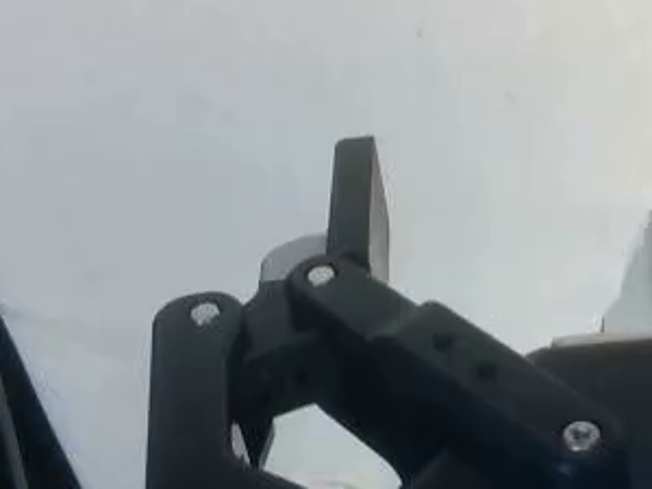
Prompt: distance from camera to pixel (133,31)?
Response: 25.2 inches

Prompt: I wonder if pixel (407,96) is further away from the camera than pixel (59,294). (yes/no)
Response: No

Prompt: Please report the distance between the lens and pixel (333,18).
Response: 24.6 inches

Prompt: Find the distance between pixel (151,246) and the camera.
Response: 28.9 inches

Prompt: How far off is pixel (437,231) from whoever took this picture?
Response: 27.9 inches

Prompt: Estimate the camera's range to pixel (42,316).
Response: 30.8 inches

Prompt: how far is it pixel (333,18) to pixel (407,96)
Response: 2.2 inches

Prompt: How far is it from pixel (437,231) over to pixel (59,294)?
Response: 8.7 inches

